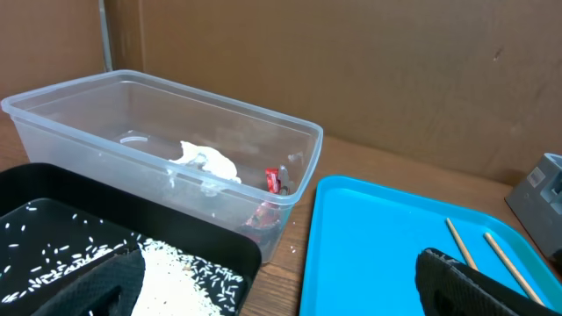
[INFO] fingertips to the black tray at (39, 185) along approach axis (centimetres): 19
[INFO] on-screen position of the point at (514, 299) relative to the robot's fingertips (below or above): below
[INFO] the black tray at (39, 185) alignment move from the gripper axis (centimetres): left 26, down 9
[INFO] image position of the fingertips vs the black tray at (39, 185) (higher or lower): lower
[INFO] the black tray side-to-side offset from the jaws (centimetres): left 26
